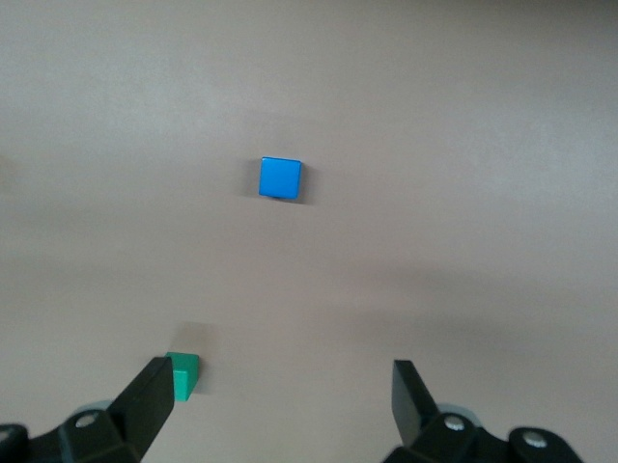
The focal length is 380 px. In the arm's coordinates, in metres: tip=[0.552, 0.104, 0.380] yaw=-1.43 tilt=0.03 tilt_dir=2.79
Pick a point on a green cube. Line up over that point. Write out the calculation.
Green cube: pixel (185, 364)
Going straight down, the gripper lands at: (304, 237)
Offset right in the picture: about -0.179 m
Offset up in the picture: about -0.186 m
Picture right, in the arm's axes = (cos(yaw), sin(yaw)) = (cos(-1.43), sin(-1.43)) = (0.140, -0.990)
Picture up, in the arm's axes = (-sin(yaw), cos(yaw)) = (0.990, 0.140)
Move = offset right * picture right + offset up * picture up = -0.179 * (0.140, -0.990) + (-0.186) * (0.990, 0.140) = (-0.209, 0.151) m
New position = tip + move = (0.552, 0.104) + (-0.209, 0.151) = (0.343, 0.255) m
Distance to move = sqrt((-0.209)^2 + 0.151^2) = 0.258 m
Lined up before the move (within 0.02 m)? 0.258 >= 0.02, so no
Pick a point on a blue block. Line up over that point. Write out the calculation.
Blue block: pixel (280, 176)
Going straight down, the gripper lands at: (304, 237)
Offset right in the picture: about -0.029 m
Offset up in the picture: about 0.088 m
Picture right, in the arm's axes = (cos(yaw), sin(yaw)) = (cos(-1.43), sin(-1.43)) = (0.140, -0.990)
Picture up, in the arm's axes = (-sin(yaw), cos(yaw)) = (0.990, 0.140)
Move = offset right * picture right + offset up * picture up = -0.029 * (0.140, -0.990) + 0.088 * (0.990, 0.140) = (0.083, 0.041) m
New position = tip + move = (0.552, 0.104) + (0.083, 0.041) = (0.635, 0.145) m
Distance to move = sqrt(0.083^2 + 0.041^2) = 0.093 m
Lined up before the move (within 0.02 m)? 0.093 >= 0.02, so no
